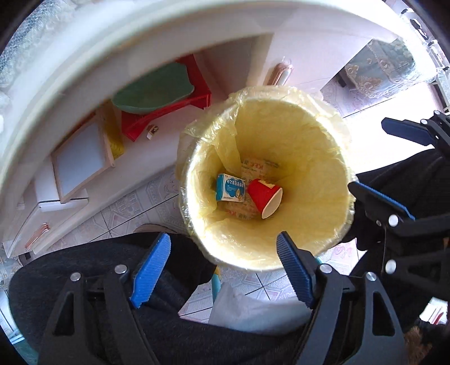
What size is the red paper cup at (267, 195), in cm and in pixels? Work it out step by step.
True span ≈ 9.3 cm
Edges: (258, 178), (275, 210)
Span in pixels = √((275 − 258)² + (210 − 178)²) = 36 px
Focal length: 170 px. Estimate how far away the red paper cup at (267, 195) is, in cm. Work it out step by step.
Distance from the camera = focal length × true span ÷ span in pixels = 170 × 9.3 ÷ 36 = 43.9 cm
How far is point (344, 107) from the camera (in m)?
0.51
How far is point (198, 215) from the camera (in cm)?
23.0
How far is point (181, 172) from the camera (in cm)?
23.7
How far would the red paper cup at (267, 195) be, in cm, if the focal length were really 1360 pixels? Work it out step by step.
Distance from the camera = focal length × true span ÷ span in pixels = 1360 × 9.3 ÷ 36 = 351.3 cm
